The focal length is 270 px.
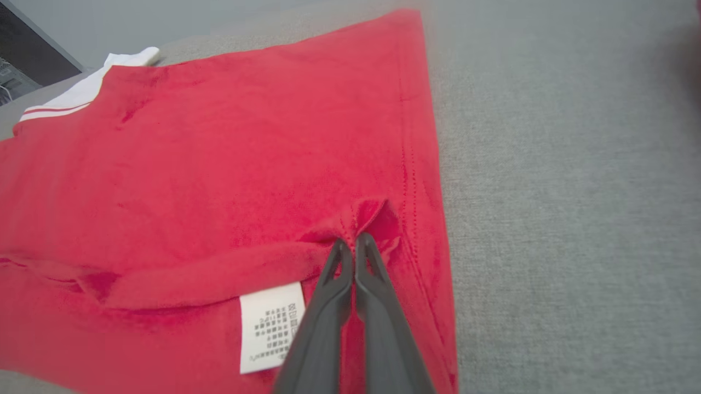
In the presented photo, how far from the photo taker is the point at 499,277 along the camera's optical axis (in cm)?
10.6

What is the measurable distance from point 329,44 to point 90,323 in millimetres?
227

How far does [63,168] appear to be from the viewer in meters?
0.202

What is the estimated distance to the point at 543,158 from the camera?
0.124 m

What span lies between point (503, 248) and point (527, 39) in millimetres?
143

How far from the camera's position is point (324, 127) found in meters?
0.160

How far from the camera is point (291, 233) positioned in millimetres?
131

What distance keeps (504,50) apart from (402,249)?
145mm

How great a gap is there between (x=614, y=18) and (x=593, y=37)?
1.07 inches

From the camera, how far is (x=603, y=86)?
0.135m

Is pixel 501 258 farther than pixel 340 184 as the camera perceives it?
No

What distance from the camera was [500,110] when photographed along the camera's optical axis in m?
0.141

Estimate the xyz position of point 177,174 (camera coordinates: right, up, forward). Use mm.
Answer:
(-109, 28, 168)

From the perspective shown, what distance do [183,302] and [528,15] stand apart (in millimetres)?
270

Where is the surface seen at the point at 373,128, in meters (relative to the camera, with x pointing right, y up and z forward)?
(0.013, 0.051, 0.151)

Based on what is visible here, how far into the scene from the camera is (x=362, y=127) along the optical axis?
153mm

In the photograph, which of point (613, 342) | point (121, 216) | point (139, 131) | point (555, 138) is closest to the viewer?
point (613, 342)

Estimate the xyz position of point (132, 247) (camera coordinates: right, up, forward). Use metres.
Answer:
(-0.123, -0.016, 0.150)

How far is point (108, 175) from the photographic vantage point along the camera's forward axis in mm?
185

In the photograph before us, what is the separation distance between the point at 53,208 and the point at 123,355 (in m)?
0.139

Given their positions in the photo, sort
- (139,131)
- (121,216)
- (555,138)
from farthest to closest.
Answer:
1. (139,131)
2. (121,216)
3. (555,138)

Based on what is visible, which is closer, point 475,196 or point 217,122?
point 475,196

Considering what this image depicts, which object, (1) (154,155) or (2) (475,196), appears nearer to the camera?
(2) (475,196)
